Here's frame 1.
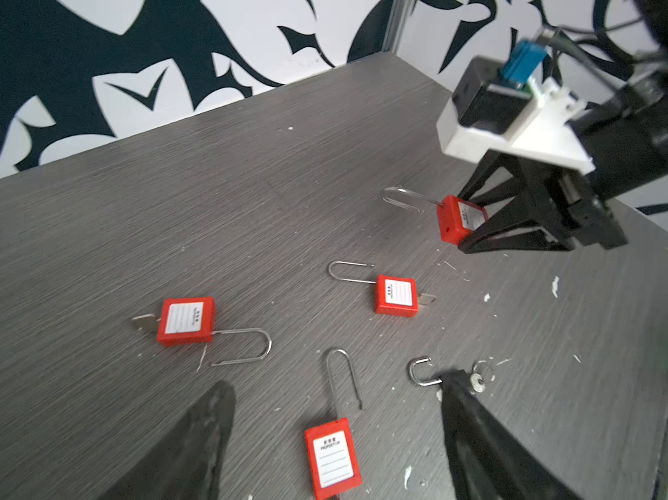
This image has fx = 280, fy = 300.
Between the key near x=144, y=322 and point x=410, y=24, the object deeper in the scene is point x=410, y=24.
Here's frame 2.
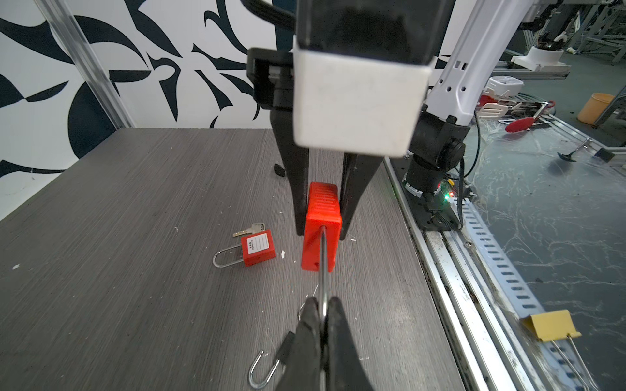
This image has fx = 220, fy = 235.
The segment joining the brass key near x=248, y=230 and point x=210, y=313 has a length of 12.5 cm.
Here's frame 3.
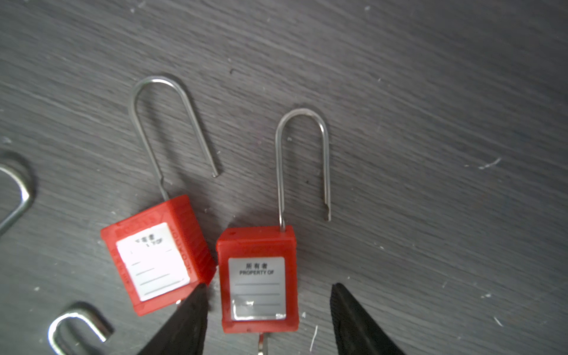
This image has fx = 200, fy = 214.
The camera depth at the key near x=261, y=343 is 12.0 cm.
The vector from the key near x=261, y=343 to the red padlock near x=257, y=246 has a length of 6.8 cm.
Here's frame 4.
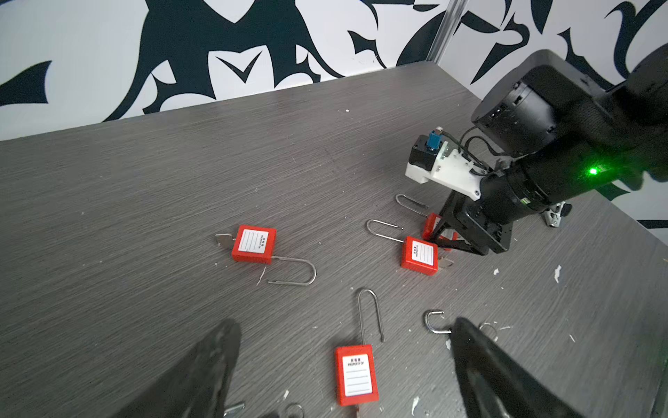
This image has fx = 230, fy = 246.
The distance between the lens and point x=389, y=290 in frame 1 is 32.4 cm.
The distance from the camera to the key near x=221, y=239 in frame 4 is 29.1 cm.
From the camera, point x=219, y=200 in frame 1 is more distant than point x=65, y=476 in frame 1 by 15.7 cm.
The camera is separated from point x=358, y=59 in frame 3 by 10.4 cm.
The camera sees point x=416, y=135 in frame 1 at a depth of 52.6 cm.
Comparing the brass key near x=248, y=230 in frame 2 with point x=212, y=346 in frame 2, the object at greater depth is the brass key near x=248, y=230 in frame 2.
